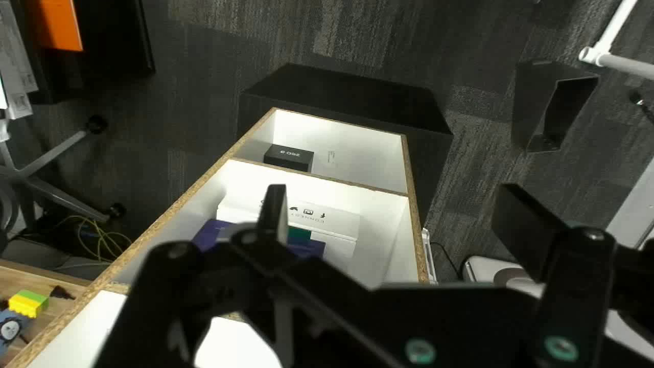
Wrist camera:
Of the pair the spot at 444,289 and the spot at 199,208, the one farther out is the spot at 199,208.
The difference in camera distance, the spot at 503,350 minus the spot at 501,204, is -8.2 centimeters.
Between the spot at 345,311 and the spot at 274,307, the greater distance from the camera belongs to the spot at 274,307.
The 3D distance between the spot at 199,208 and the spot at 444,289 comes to 32.0 centimeters.
